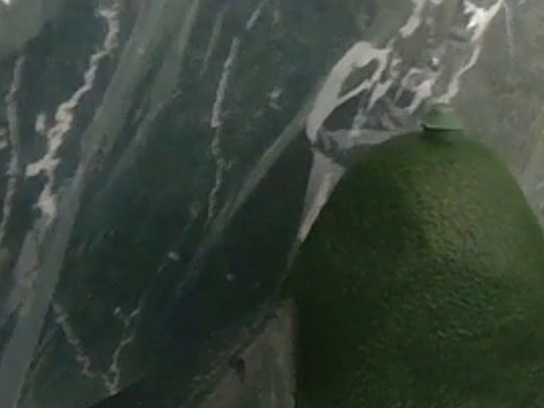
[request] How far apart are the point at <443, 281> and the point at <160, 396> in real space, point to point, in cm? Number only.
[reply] 5.0
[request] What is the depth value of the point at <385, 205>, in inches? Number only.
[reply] 5.5
